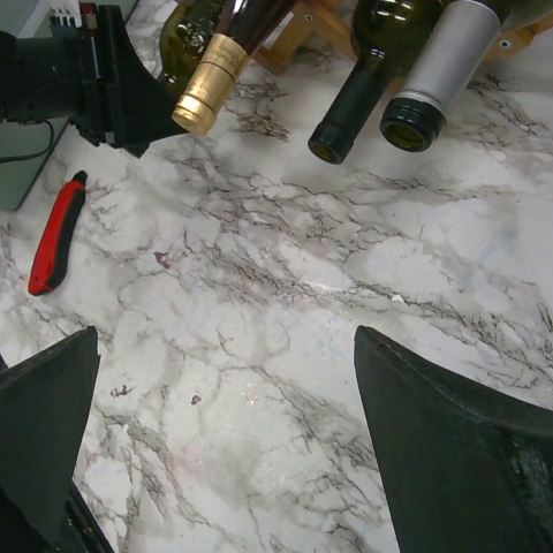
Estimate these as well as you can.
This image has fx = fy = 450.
Would light from a torch held at the gold-capped bottle located at (204, 92) have to travel left or right across the picture to reach the silver-capped bottle located at (434, 81)?
A. right B. left
A. right
Always grabbing the leftmost remaining item in view, which of the gold-capped bottle located at (204, 92) or the silver-capped bottle located at (434, 81) gets picked second?
A. the silver-capped bottle B. the gold-capped bottle
A. the silver-capped bottle
In a nearest-first ordering of the silver-capped bottle located at (434, 81) and the dark-necked bottle located at (345, 115) by distance from the camera, would placing the dark-necked bottle located at (345, 115) first be wrong or correct?
A. wrong B. correct
A. wrong
